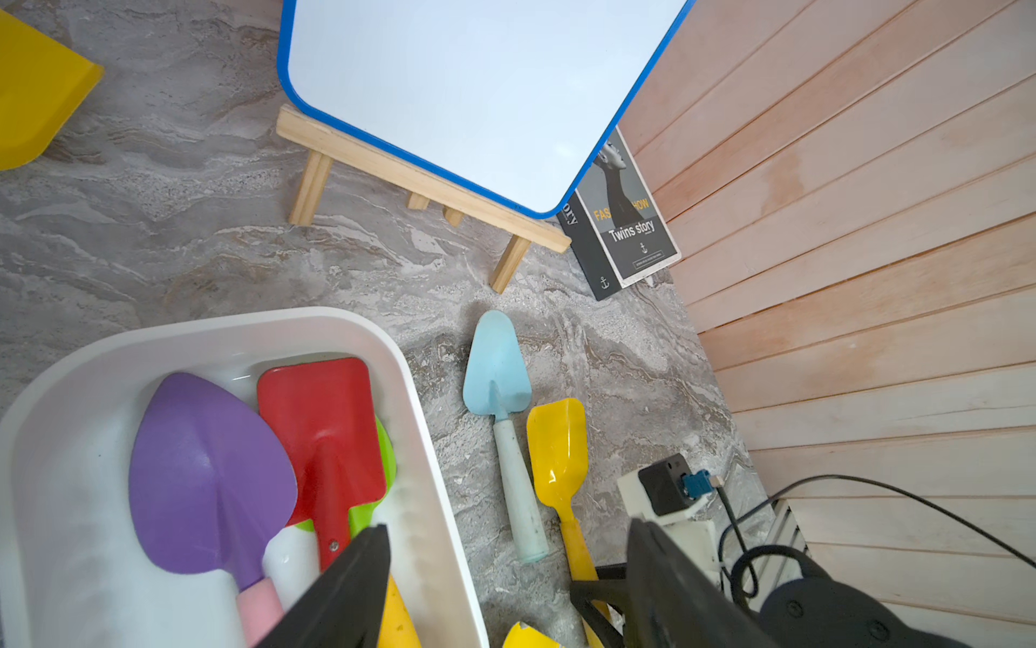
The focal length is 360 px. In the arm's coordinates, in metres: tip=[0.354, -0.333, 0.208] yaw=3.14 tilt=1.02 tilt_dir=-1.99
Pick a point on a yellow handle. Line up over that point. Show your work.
Yellow handle: pixel (397, 615)
Going straight down, the gripper lands at: (352, 519)
Offset right in the picture ≈ 0.030 m
Offset up in the picture ≈ -0.049 m
Picture right, in the arm's axes = (cos(yaw), sin(yaw)) = (cos(3.14), sin(3.14)) = (-1.000, 0.002)
Picture up, in the arm's axes = (-sin(yaw), cos(yaw)) = (-0.002, -1.000)
Move = offset right × picture right + offset up × picture up = 0.030 × (-1.000, 0.002) + (-0.049) × (-0.002, -1.000) = (-0.030, 0.049) m
Target = tip + move = (0.354, -0.333) + (-0.030, 0.049) = (0.324, -0.284) m
Length of the move = √((-0.030)² + 0.049²) = 0.057 m
Lined up before moving (within 0.02 m)? 0.057 ≥ 0.02, so no
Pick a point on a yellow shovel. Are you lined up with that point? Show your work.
Yellow shovel: pixel (556, 428)
Going straight down, the gripper lands at: (352, 519)
Offset right in the picture ≈ 0.166 m
Offset up in the picture ≈ 0.067 m
Picture right, in the arm's axes = (cos(yaw), sin(yaw)) = (cos(3.14), sin(3.14)) = (-1.000, 0.002)
Picture up, in the arm's axes = (-sin(yaw), cos(yaw)) = (-0.002, -1.000)
Move = offset right × picture right + offset up × picture up = 0.166 × (-1.000, 0.002) + 0.067 × (-0.002, -1.000) = (-0.166, -0.067) m
Target = tip + move = (0.354, -0.333) + (-0.166, -0.067) = (0.188, -0.400) m
Length of the move = √((-0.166)² + (-0.067)²) = 0.179 m
Lined up (within 0.02 m)? 0.179 ≥ 0.02, so no
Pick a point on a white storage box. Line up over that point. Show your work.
White storage box: pixel (84, 592)
Going straight down, the gripper lands at: (352, 519)
Offset right in the picture ≈ -0.111 m
Offset up in the picture ≈ -0.026 m
Picture right, in the arm's axes = (cos(yaw), sin(yaw)) = (cos(3.14), sin(3.14)) = (-1.000, 0.002)
Picture up, in the arm's axes = (-sin(yaw), cos(yaw)) = (-0.002, -1.000)
Move = offset right × picture right + offset up × picture up = -0.111 × (-1.000, 0.002) + (-0.026) × (-0.002, -1.000) = (0.111, 0.026) m
Target = tip + move = (0.354, -0.333) + (0.111, 0.026) = (0.465, -0.307) m
Length of the move = √(0.111² + 0.026²) = 0.114 m
Lined up before moving (within 0.02 m)? 0.114 ≥ 0.02, so no
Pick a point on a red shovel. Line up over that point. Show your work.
Red shovel: pixel (314, 399)
Going straight down, the gripper lands at: (352, 519)
Offset right in the picture ≈ -0.036 m
Offset up in the picture ≈ 0.066 m
Picture right, in the arm's axes = (cos(yaw), sin(yaw)) = (cos(3.14), sin(3.14)) = (-1.000, 0.002)
Picture up, in the arm's axes = (-sin(yaw), cos(yaw)) = (-0.002, -1.000)
Move = offset right × picture right + offset up × picture up = -0.036 × (-1.000, 0.002) + 0.066 × (-0.002, -1.000) = (0.036, -0.066) m
Target = tip + move = (0.354, -0.333) + (0.036, -0.066) = (0.390, -0.399) m
Length of the move = √(0.036² + (-0.066)²) = 0.075 m
Lined up before moving (within 0.02 m)? 0.075 ≥ 0.02, so no
